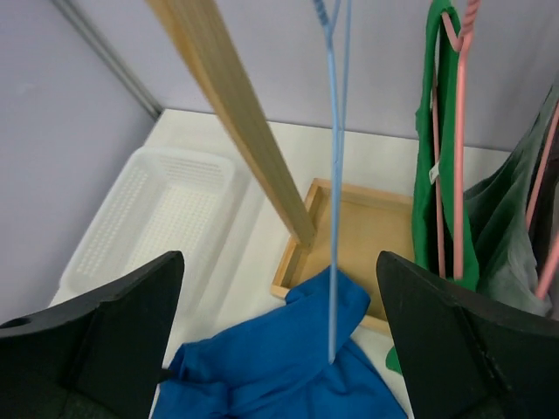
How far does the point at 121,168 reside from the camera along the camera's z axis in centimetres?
91.8

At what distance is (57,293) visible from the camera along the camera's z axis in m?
0.777

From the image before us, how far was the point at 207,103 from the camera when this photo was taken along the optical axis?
2.837 feet

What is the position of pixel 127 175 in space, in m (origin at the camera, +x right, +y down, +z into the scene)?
(-0.338, -0.081, 0.738)

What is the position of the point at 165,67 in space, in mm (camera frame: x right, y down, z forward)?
(-271, -336, 784)

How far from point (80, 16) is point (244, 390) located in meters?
0.806

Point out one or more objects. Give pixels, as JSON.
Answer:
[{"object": "pink hanger", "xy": [460, 157]}, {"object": "thin light-blue wire hanger", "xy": [334, 175]}]

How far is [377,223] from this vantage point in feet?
2.117

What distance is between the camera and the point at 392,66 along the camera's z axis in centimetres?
56.8

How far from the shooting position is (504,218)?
0.311 meters

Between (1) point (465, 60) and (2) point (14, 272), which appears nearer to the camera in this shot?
(1) point (465, 60)

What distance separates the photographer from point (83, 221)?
2.775ft

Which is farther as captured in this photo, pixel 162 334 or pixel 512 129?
pixel 512 129

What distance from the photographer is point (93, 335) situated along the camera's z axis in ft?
0.258

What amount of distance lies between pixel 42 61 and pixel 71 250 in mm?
429

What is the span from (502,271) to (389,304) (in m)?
0.132

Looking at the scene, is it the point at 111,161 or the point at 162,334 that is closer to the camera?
the point at 162,334

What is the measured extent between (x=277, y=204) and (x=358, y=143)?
0.352 m
